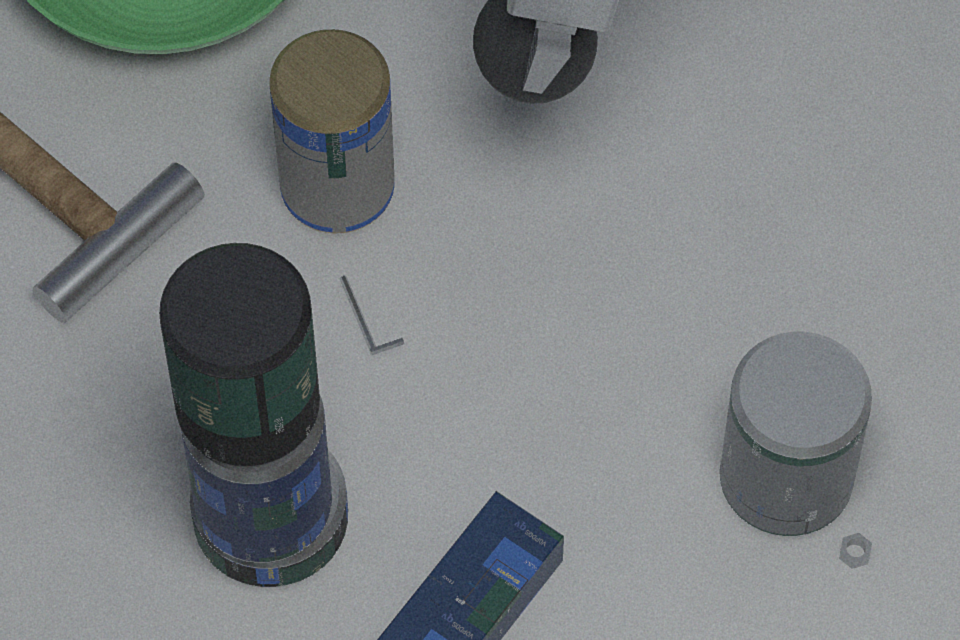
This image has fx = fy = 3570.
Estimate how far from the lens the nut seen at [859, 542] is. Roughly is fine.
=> The depth is 1.9 m.
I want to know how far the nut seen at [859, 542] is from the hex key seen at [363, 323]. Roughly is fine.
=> roughly 0.3 m
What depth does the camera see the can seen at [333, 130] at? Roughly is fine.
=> That's 1.9 m.
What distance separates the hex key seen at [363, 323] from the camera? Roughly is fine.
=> 2.0 m, roughly.
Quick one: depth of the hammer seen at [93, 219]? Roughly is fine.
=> The camera is 2.0 m from the hammer seen at [93, 219].
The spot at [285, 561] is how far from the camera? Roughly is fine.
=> Somewhere near 1.9 m.
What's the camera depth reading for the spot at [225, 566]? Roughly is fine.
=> 1.9 m from the camera.
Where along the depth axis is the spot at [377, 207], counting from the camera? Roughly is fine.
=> Roughly 2.0 m from the viewpoint.
